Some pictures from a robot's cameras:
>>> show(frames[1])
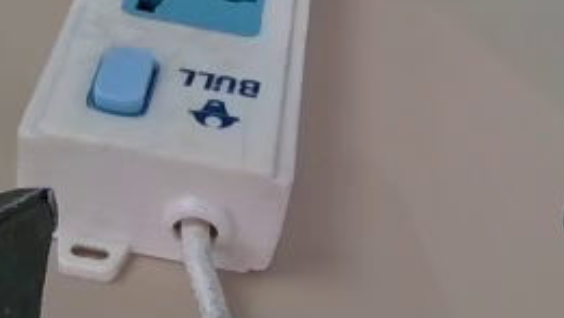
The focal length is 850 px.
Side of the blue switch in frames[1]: left.
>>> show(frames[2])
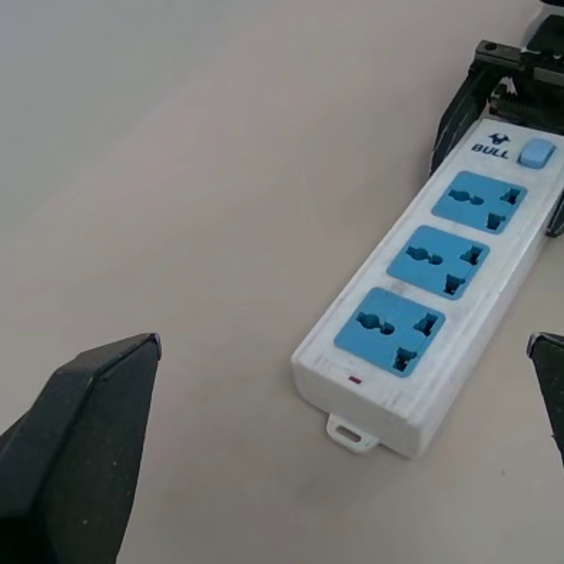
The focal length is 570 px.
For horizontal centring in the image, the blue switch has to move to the left.
